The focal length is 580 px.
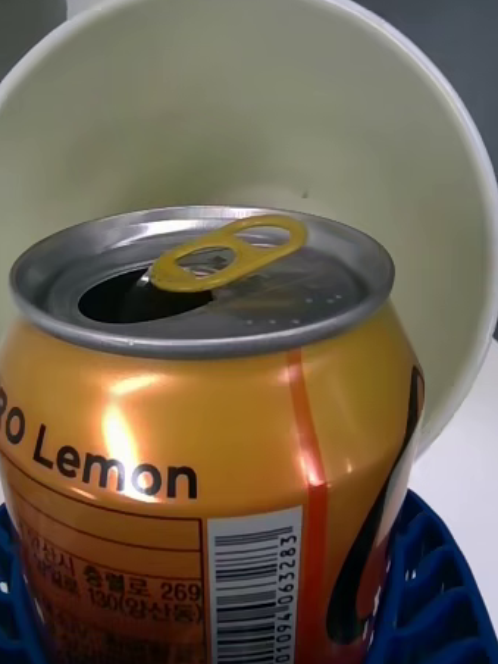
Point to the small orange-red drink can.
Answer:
(197,410)

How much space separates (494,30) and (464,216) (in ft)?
2.417

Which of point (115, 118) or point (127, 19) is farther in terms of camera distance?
point (115, 118)

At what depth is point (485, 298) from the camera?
0.696 ft

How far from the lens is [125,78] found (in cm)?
25.1

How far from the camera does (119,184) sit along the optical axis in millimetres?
320

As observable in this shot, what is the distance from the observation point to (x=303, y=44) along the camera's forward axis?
23.1 centimetres

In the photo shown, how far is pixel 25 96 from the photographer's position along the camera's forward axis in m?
0.222

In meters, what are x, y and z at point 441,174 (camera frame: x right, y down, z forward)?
(0.076, -0.063, 0.231)

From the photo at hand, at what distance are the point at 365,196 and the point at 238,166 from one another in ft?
0.315

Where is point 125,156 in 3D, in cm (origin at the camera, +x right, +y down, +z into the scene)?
(-6.7, -9.5, 30.5)

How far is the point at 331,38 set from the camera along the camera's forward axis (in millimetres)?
218

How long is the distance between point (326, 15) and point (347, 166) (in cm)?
10.6

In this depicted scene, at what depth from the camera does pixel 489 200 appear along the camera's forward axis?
0.209 meters

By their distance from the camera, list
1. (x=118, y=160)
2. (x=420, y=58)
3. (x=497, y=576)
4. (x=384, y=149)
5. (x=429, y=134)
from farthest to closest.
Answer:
(x=497, y=576) > (x=118, y=160) > (x=384, y=149) > (x=429, y=134) > (x=420, y=58)

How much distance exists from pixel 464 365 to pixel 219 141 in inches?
7.73

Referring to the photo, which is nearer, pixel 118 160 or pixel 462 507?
pixel 118 160

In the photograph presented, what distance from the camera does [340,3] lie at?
20.1 cm
